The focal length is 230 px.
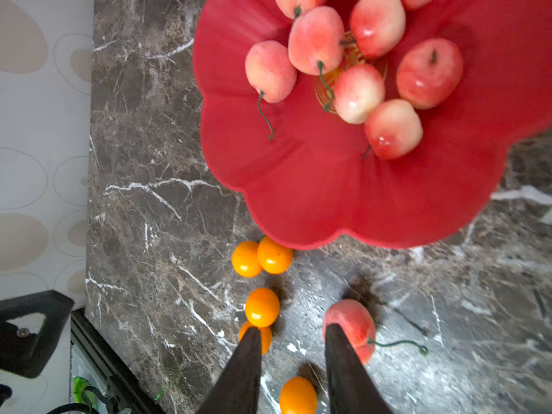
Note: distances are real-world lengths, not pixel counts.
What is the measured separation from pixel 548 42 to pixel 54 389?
94.8 cm

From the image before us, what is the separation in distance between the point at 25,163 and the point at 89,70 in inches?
8.14

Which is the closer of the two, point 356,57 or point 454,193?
point 454,193

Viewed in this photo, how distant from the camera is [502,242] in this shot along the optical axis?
0.444ft

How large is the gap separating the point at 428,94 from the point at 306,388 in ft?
0.766

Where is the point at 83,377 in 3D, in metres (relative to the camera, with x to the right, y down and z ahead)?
(-0.420, 0.349, 0.543)

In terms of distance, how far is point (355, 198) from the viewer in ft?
0.525

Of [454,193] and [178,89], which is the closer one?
[454,193]

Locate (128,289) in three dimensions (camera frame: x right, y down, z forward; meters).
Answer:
(-0.251, 0.132, 0.419)

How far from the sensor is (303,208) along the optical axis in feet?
0.585

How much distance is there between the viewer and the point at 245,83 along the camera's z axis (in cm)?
21.8

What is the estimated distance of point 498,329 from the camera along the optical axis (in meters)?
0.138

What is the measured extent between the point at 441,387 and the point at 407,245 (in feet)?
0.387

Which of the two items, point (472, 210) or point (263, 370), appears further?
point (263, 370)

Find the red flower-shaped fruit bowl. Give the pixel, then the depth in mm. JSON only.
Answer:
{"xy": [321, 186], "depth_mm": 185}

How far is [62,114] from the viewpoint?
19.39 inches

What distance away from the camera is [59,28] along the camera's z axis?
1.509 feet

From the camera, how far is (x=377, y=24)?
0.463ft
